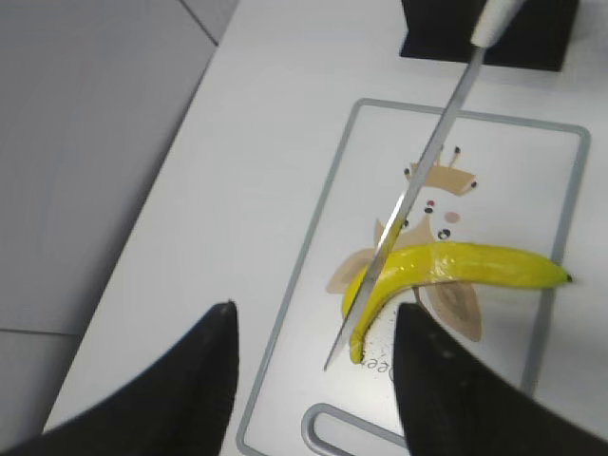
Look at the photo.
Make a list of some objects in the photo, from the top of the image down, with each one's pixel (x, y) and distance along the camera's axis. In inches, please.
- black box: [539, 36]; 16.0 in
- white cutting board: [497, 180]; 15.7 in
- yellow banana: [406, 268]; 14.9 in

